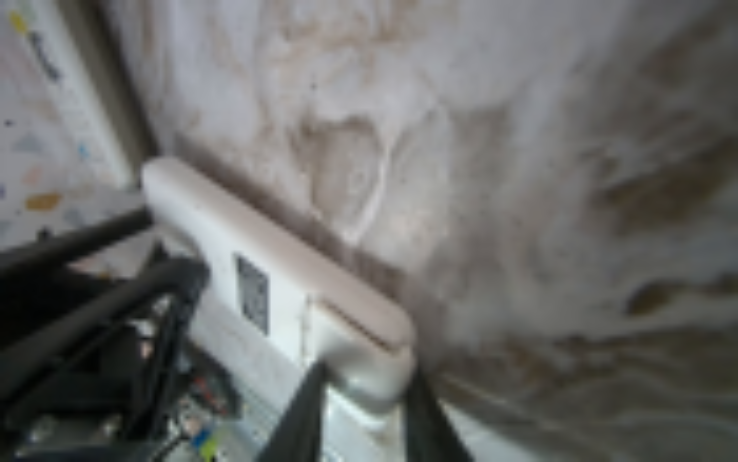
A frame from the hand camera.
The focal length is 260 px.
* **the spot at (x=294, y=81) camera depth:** 7.3 centimetres
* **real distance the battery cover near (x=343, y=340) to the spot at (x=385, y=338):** 1.3 centimetres
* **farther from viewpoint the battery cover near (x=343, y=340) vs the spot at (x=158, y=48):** the spot at (x=158, y=48)
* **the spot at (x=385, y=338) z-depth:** 7.4 centimetres
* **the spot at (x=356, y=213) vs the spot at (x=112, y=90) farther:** the spot at (x=112, y=90)
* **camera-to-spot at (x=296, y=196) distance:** 9.3 centimetres
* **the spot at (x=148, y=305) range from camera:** 10.3 centimetres
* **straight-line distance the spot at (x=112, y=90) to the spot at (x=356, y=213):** 13.3 centimetres
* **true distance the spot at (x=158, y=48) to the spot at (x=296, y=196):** 8.3 centimetres
